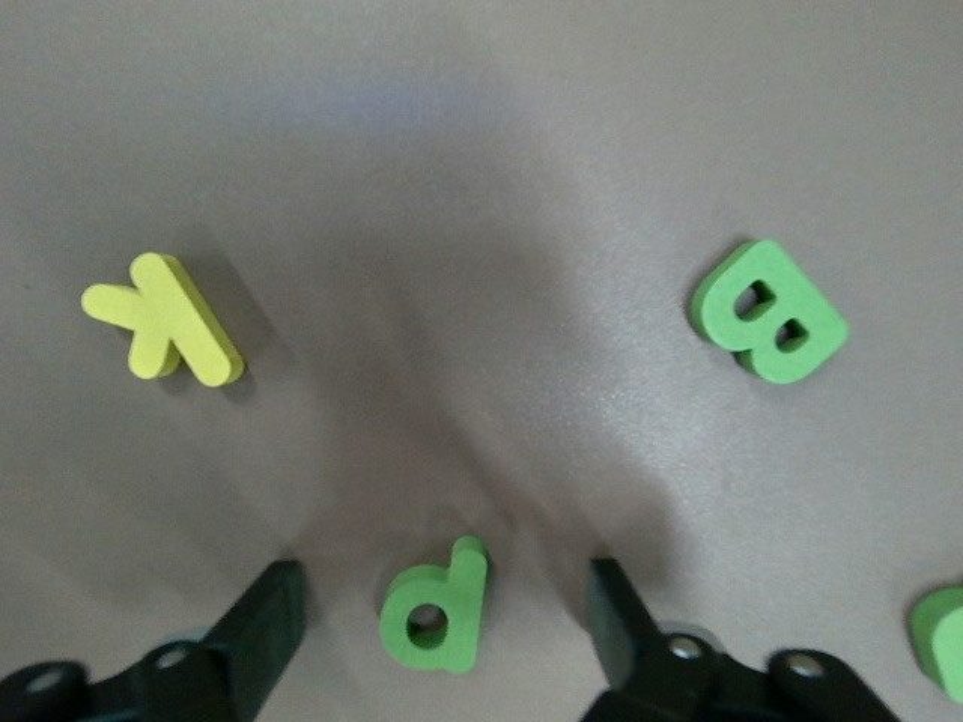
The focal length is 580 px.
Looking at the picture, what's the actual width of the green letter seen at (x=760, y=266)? 3.2 centimeters, roughly.
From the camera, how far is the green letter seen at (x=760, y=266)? It's 12.9 centimeters away.
